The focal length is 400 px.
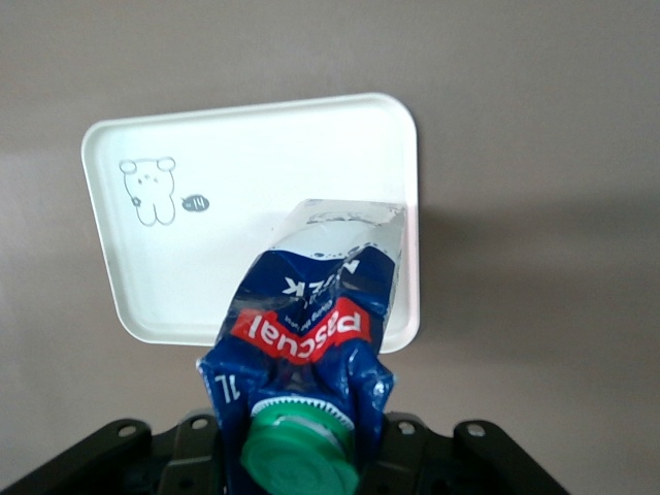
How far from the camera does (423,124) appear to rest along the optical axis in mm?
314

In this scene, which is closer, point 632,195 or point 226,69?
point 632,195

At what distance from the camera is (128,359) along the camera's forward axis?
17.49 inches

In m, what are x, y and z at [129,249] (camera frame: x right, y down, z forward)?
(-0.207, 0.000, 0.405)

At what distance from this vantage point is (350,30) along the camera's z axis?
12.12 inches

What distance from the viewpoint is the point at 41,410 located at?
0.498 meters

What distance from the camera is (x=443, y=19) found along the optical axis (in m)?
0.292

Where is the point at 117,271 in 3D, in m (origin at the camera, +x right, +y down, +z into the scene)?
(-0.224, 0.024, 0.412)

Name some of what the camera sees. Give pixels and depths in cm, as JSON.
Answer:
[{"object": "green cap", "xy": [299, 459], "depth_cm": 10.4}, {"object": "rabbit drawing", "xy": [150, 189], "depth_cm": 38.1}, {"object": "carton", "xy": [309, 321], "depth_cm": 13.7}, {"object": "tray", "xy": [226, 175], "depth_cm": 36.1}]

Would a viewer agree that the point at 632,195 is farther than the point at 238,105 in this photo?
No

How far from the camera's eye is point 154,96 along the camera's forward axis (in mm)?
356

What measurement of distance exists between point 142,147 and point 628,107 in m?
0.399

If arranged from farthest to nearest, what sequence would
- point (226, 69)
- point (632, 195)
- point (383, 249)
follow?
1. point (226, 69)
2. point (632, 195)
3. point (383, 249)

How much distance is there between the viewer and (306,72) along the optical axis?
12.72 inches

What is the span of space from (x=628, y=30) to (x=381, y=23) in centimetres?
16.9

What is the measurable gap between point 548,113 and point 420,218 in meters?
0.121

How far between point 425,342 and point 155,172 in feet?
0.975

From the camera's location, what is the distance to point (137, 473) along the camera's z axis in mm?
101
